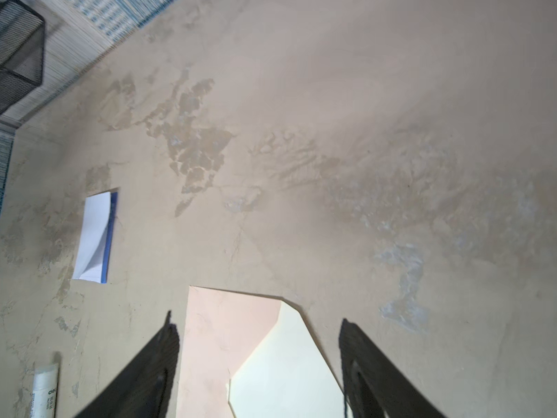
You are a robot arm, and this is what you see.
Need the farther of the envelope at column 218, row 344 and the spot at column 508, row 317 from the camera.
the envelope at column 218, row 344
What's the camera-distance offset of the white glue stick at column 45, row 391 beyond the spot at column 255, row 147?
0.04 metres
I need to know: is the spot at column 284, row 256 nearer the camera than the spot at column 83, row 377 is?
yes
